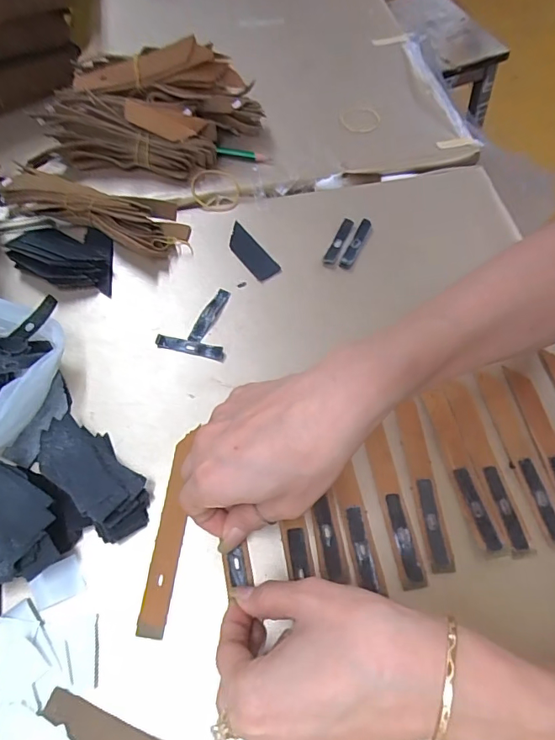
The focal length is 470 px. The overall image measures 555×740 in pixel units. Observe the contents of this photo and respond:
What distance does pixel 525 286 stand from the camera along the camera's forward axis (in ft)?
0.874

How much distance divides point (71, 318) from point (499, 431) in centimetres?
33.0

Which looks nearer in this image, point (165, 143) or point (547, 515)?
point (547, 515)

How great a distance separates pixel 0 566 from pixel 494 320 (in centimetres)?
30.2

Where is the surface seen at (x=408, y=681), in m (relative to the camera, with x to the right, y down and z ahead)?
(0.052, 0.124, 0.187)

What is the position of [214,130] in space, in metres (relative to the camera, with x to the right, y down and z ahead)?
(-0.060, -0.227, 0.447)

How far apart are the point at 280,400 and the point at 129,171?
0.311m

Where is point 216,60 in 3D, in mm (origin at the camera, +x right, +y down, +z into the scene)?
(-54, -276, 421)

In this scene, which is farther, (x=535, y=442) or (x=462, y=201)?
(x=462, y=201)

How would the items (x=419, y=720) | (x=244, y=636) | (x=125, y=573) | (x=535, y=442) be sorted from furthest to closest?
1. (x=535, y=442)
2. (x=125, y=573)
3. (x=244, y=636)
4. (x=419, y=720)

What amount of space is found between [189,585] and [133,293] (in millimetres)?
227

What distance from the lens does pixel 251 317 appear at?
37.4 centimetres

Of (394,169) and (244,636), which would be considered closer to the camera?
(244,636)

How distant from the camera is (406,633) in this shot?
0.198m

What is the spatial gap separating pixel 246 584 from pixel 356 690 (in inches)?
4.02

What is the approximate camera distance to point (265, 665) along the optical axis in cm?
20.4

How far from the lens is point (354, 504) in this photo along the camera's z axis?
0.993 feet

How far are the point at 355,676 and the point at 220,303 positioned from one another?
0.269 meters

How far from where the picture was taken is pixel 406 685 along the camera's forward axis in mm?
187

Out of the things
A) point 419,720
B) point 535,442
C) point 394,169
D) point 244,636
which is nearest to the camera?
point 419,720

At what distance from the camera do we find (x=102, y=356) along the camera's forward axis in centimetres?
35.6

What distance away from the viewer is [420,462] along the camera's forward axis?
12.54 inches

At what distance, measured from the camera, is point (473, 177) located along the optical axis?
1.451ft
